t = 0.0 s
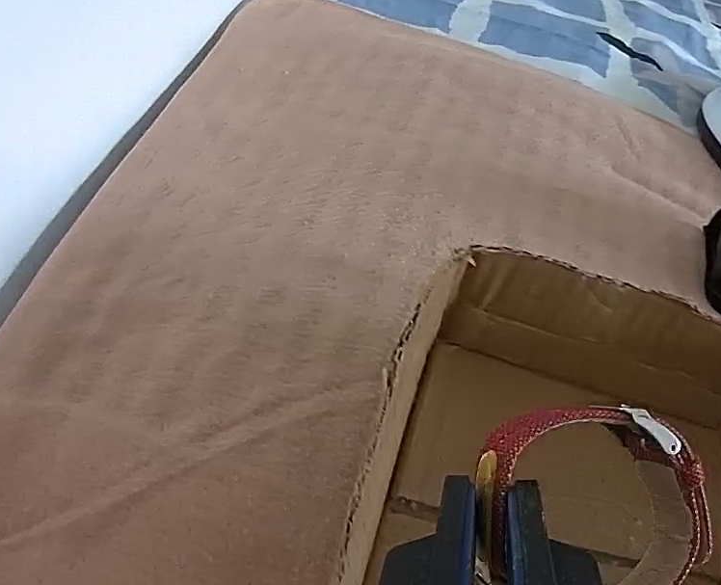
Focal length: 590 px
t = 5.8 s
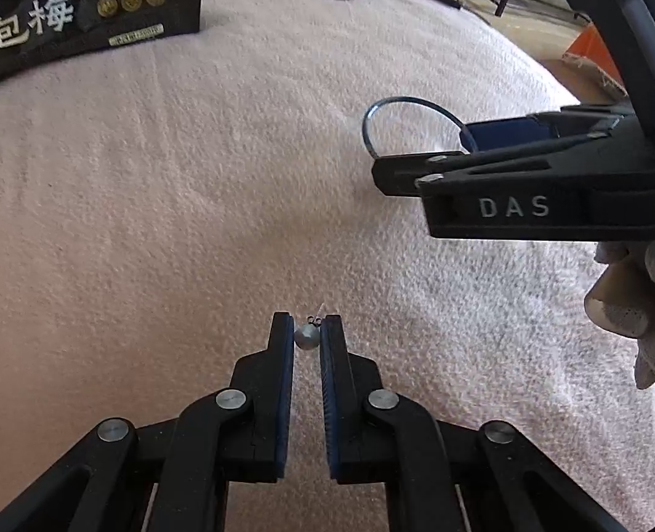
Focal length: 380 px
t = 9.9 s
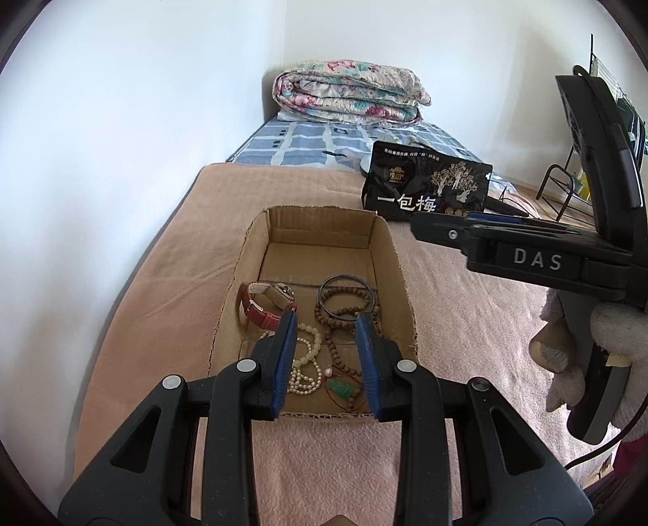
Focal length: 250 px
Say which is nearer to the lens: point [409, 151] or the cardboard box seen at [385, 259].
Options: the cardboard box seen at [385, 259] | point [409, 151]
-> the cardboard box seen at [385, 259]
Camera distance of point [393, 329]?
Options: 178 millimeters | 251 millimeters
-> 251 millimeters
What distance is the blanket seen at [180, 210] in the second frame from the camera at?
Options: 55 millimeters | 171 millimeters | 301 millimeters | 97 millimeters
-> 171 millimeters
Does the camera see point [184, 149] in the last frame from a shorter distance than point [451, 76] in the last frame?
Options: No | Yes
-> Yes
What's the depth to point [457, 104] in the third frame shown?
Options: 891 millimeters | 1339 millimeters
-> 1339 millimeters
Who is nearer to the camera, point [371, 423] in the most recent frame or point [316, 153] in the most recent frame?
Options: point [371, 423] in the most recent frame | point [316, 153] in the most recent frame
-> point [371, 423] in the most recent frame
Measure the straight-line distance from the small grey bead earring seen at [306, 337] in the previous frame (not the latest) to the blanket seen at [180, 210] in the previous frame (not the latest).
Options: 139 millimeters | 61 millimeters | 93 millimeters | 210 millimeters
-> 93 millimeters
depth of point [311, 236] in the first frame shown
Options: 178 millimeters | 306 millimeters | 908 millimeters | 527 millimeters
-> 306 millimeters
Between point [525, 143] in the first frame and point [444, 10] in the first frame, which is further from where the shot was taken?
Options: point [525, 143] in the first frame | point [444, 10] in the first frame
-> point [444, 10] in the first frame
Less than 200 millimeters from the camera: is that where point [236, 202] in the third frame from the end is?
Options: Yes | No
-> No
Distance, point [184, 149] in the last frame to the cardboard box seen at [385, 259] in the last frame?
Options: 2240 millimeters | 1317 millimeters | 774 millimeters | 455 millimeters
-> 455 millimeters
